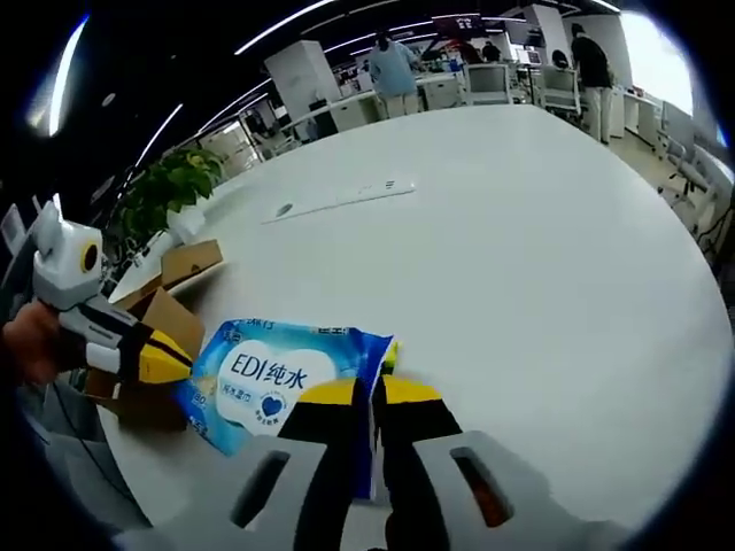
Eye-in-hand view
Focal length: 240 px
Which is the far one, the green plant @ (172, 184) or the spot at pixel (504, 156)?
the green plant @ (172, 184)
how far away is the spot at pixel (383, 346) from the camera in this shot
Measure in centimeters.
~14.2 cm
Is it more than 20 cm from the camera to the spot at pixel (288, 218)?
yes
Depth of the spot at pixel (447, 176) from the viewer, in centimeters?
~33.0 cm
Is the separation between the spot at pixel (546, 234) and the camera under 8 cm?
no
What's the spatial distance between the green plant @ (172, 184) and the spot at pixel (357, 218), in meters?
~0.577 m
